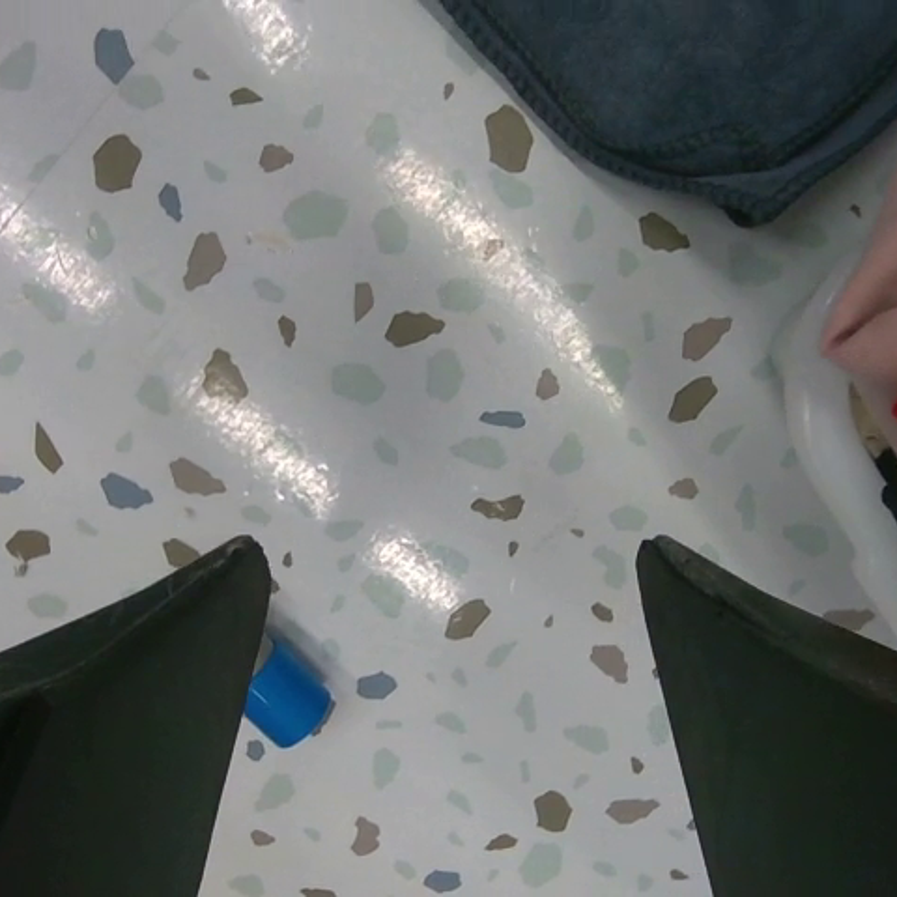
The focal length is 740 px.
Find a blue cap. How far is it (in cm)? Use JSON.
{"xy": [286, 705], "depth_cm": 26.5}
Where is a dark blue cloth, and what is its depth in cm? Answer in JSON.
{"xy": [724, 101], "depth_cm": 23.6}
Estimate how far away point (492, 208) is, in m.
0.251
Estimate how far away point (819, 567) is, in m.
0.292
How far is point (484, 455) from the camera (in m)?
0.273
